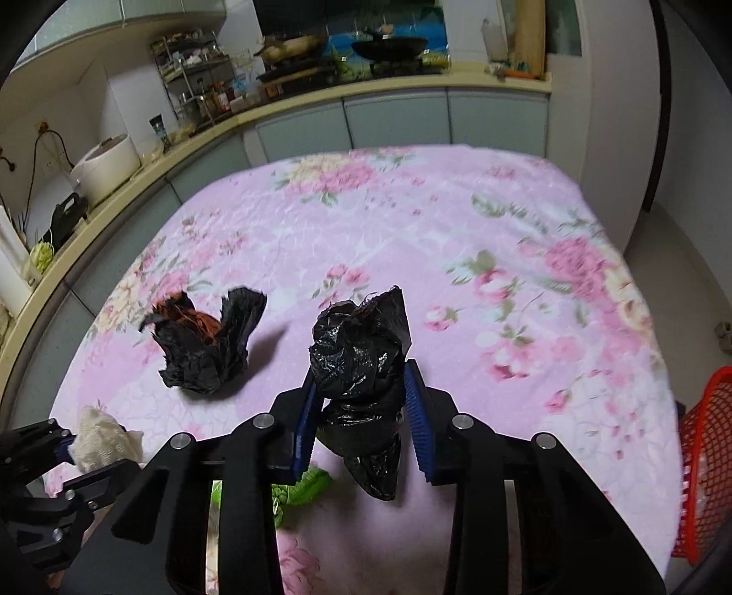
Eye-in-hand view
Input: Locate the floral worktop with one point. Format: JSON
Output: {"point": [457, 238]}
